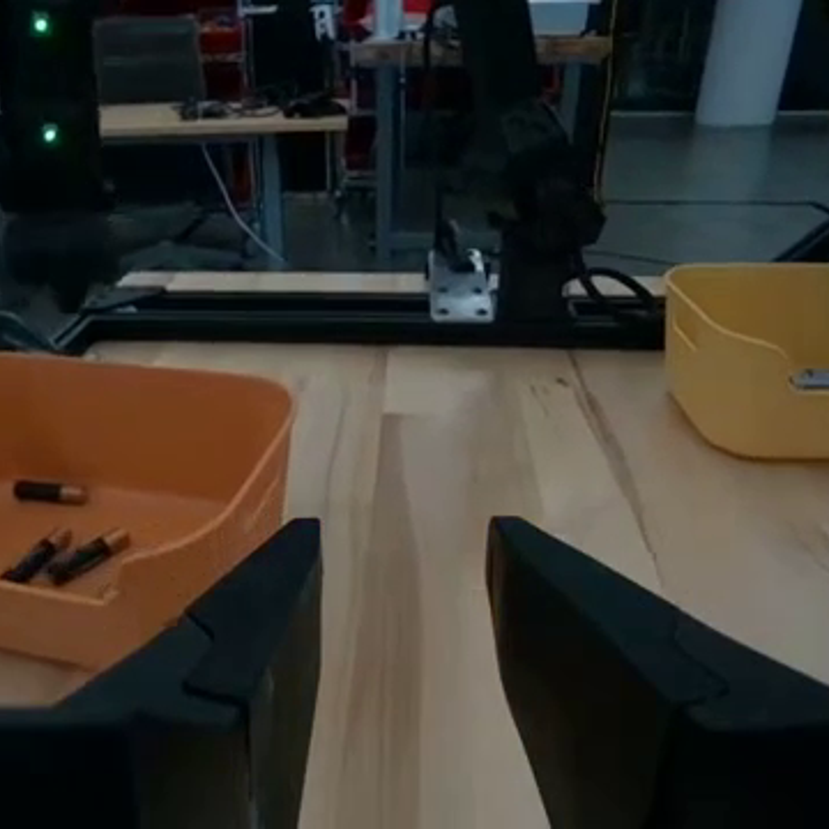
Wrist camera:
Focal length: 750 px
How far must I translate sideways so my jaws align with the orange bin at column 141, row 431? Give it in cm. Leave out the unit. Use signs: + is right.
-11.0
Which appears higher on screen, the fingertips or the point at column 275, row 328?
the point at column 275, row 328
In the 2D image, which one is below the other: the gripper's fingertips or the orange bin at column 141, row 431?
the gripper's fingertips
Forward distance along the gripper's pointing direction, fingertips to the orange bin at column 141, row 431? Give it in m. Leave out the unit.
0.269
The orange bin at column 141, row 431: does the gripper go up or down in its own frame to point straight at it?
down
